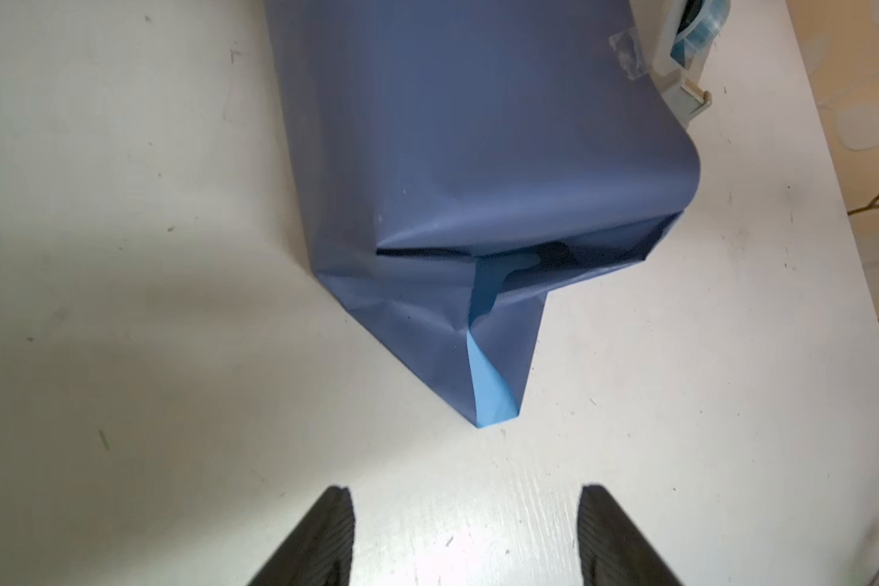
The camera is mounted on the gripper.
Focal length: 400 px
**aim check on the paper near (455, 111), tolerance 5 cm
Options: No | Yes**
No

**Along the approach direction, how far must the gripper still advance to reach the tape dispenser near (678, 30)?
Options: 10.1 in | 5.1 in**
10.1 in

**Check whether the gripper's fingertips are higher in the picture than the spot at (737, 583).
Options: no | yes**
yes

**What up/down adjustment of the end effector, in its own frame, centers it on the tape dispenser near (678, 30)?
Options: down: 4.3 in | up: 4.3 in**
up: 4.3 in

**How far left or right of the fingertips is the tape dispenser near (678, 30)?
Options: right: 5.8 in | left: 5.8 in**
right: 5.8 in

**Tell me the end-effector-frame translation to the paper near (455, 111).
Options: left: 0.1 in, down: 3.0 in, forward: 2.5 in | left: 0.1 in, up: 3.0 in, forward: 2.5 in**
left: 0.1 in, up: 3.0 in, forward: 2.5 in

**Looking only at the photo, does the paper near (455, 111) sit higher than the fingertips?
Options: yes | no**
yes

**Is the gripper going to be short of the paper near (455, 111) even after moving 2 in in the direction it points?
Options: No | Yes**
Yes

